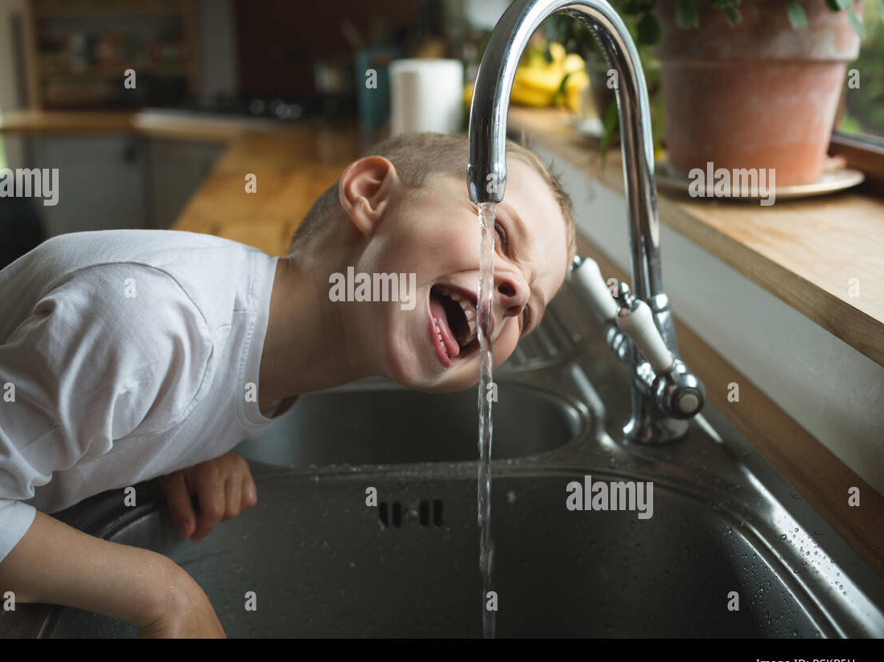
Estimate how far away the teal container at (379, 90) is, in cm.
286.5
